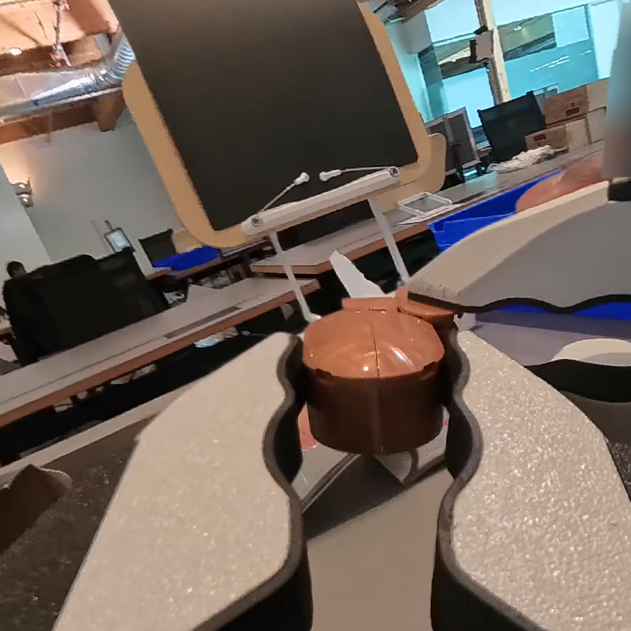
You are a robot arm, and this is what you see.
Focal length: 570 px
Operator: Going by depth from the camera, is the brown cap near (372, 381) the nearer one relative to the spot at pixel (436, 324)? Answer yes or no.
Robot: yes
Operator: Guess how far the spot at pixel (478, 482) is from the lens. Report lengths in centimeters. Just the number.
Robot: 8.0
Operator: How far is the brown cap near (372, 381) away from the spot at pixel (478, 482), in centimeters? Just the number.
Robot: 3.6
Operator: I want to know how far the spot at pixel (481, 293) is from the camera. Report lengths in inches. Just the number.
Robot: 5.4
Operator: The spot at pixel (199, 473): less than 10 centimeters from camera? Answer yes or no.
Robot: yes
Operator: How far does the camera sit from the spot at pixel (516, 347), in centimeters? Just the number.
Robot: 47.9
